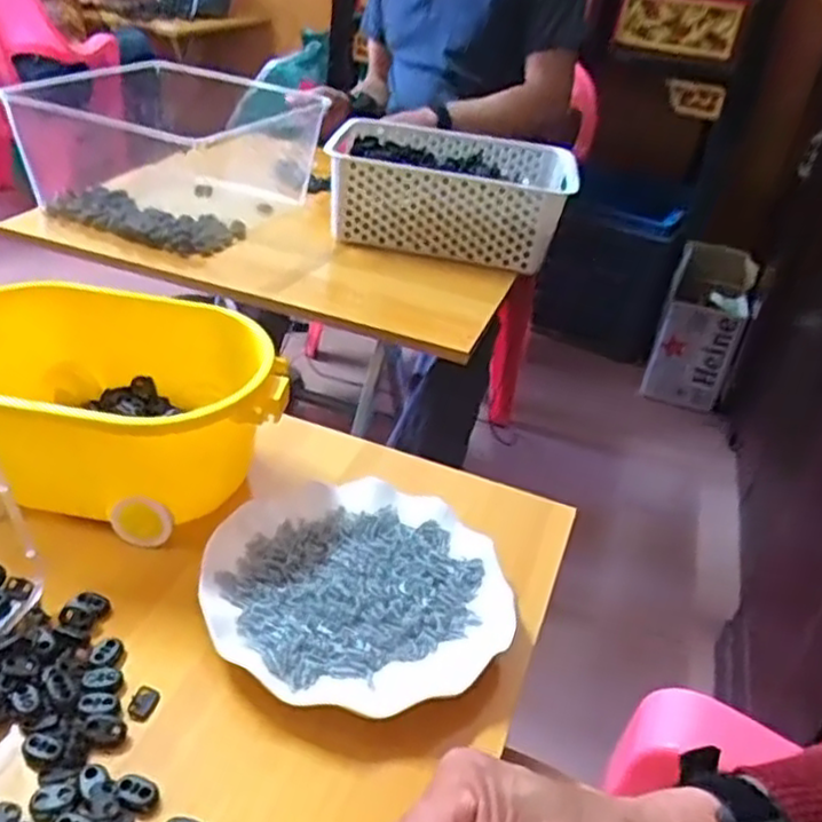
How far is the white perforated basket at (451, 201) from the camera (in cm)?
104.2
